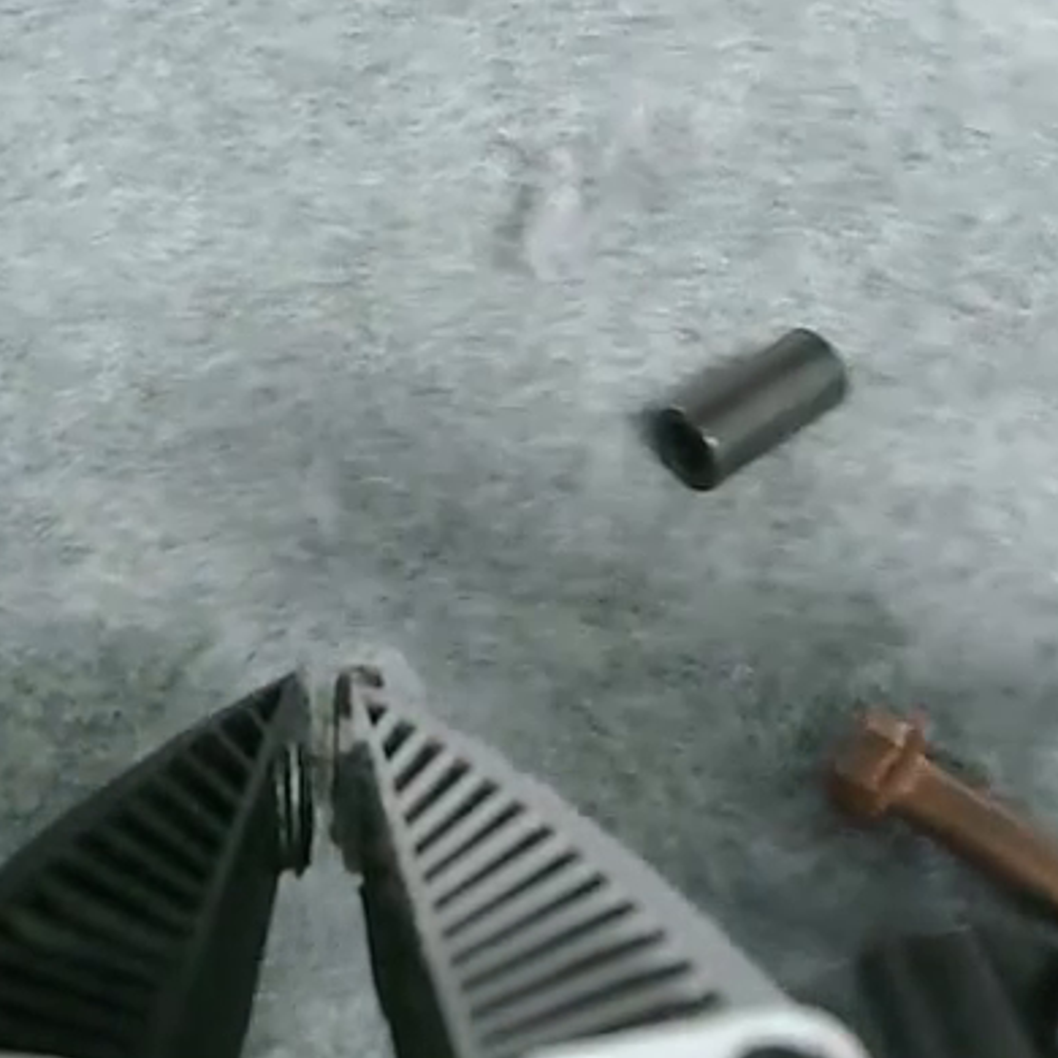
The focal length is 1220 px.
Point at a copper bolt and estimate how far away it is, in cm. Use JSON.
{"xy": [1021, 853], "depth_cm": 17.9}
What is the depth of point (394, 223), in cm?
28.7
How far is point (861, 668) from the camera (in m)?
0.208
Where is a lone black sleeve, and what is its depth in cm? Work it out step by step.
Location: (750, 402)
Opposite edges: (660, 461), (831, 346)
Size in pixels = sqrt((831 - 660)**2 + (461 - 346)**2) = 206 px
Actual size ~ 3.8 cm
Distance from the camera = focal length * actual size / size in pixels = 1220 * 3.8 / 206 = 22.5 cm
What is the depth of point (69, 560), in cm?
23.5
